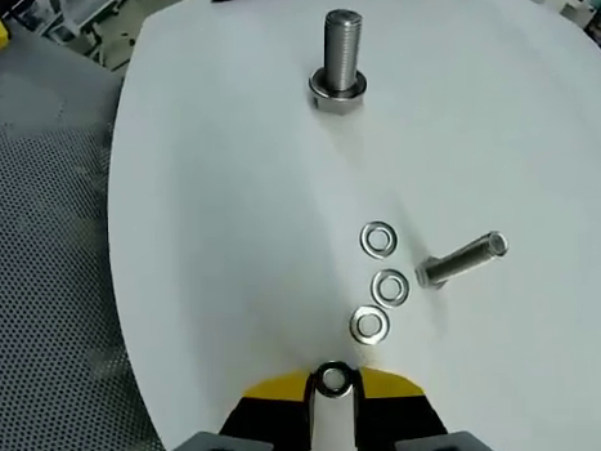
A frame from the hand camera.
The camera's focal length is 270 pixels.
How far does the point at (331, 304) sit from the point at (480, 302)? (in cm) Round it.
Approximately 8 centimeters.

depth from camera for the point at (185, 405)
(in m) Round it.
Approximately 0.11 meters.

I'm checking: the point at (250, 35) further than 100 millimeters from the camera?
Yes.

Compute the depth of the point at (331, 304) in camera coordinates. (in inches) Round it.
Approximately 5 inches.

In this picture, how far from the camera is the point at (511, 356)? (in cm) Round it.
Approximately 11 centimeters.

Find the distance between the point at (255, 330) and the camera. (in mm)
Approximately 125 millimeters.

